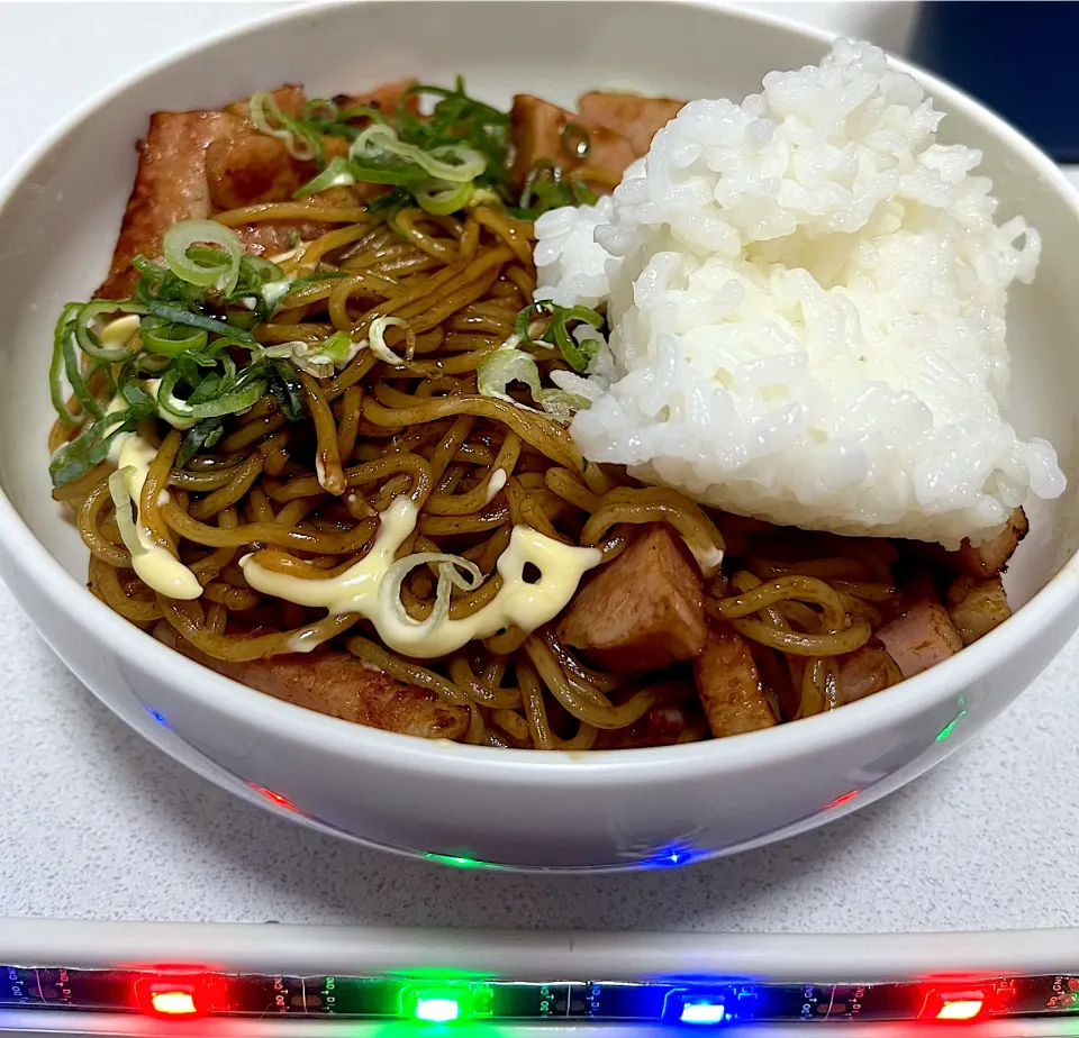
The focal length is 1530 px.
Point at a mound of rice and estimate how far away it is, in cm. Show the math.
Position in the image: (805, 311)
Endpoints: (652, 145), (1003, 522)
Apparent size = √((1003 − 652)² + (522 − 145)²) = 515 px
Actual size ≈ 7.3 cm
Depth = focal length × actual size ÷ apparent size = 1530 × 7.3 ÷ 515 = 21.7 cm
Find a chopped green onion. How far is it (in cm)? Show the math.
Position in the image: (418, 155)
Endpoints: (353, 140), (483, 170)
Apparent size = √((483 − 353)² + (170 − 140)²) = 133 px
Actual size ≈ 2.3 cm
Depth = focal length × actual size ÷ apparent size = 1530 × 2.3 ÷ 133 = 26.5 cm
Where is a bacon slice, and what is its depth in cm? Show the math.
Position in the image: (338, 689)
Endpoints: (154, 635), (467, 725)
Apparent size = √((467 − 154)² + (725 − 635)²) = 326 px
Actual size ≈ 4.6 cm
Depth = focal length × actual size ÷ apparent size = 1530 × 4.6 ÷ 326 = 21.6 cm
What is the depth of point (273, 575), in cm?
21.9
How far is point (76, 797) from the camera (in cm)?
22.8
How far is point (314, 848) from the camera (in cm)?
22.1
